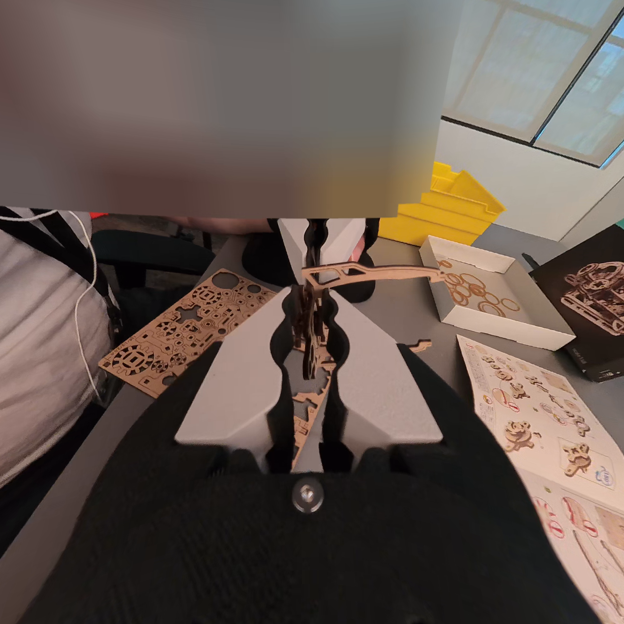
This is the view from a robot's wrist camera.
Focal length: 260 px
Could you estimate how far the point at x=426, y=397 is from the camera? Looks like 7.4 cm.
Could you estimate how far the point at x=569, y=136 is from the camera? Looks like 232.3 cm.
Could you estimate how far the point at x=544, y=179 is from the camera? Looks like 249.8 cm.
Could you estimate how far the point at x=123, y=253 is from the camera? Looks like 46.4 cm.
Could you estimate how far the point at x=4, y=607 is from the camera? Looks like 12.7 cm.
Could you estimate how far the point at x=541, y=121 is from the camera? Looks like 227.3 cm.
